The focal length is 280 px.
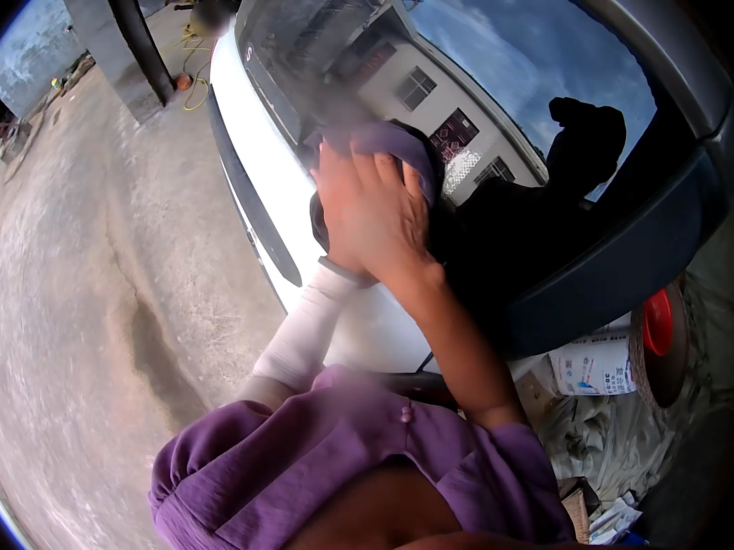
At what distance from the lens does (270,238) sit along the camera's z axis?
1.569ft

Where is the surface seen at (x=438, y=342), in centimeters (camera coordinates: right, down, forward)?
(7.7, 7.3, 29.0)

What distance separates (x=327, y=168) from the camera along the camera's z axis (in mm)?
314

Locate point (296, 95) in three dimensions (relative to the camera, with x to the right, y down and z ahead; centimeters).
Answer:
(-18.7, -49.1, 63.7)

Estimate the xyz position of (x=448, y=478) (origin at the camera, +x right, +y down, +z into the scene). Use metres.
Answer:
(0.065, 0.159, 0.171)

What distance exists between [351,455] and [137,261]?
1.92 metres

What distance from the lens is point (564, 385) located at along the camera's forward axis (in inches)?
52.70

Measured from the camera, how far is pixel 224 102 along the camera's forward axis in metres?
0.49

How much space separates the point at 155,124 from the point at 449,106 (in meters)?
2.17

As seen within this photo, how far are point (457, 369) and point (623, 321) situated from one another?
1.70m

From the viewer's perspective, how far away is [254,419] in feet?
0.60

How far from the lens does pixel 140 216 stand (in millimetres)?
1383

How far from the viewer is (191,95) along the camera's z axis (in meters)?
1.54

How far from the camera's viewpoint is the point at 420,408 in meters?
0.28

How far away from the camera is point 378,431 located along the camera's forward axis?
0.758 ft
